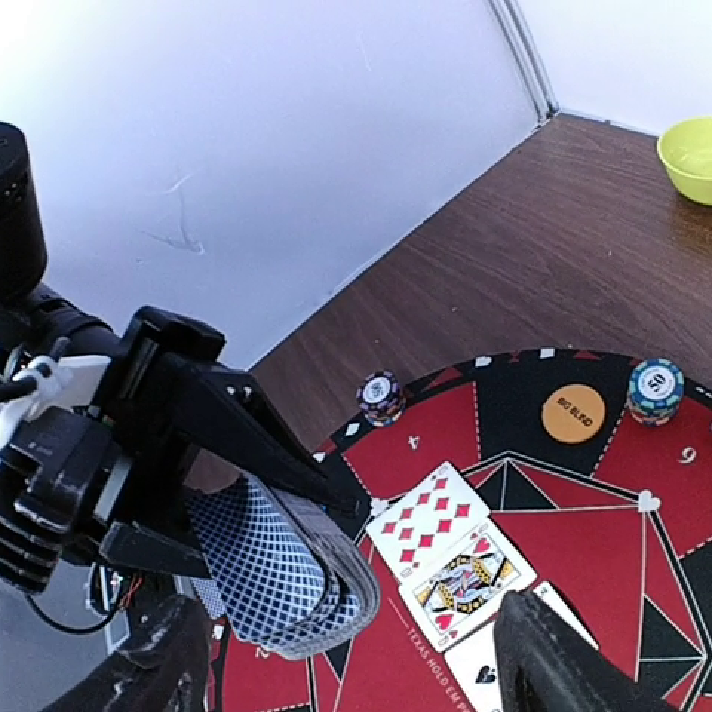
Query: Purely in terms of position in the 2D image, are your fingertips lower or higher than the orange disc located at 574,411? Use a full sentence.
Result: The fingertips are lower in the 2D image.
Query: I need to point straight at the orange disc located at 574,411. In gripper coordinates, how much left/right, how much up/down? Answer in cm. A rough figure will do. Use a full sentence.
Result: In gripper coordinates, pointing the fingers straight at the orange disc located at 574,411 calls for a shift of 17 cm to the right and 9 cm down.
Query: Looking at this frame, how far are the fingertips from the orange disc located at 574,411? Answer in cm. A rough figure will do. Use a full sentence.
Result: The gap from the gripper tips to the orange disc located at 574,411 is around 31 cm.
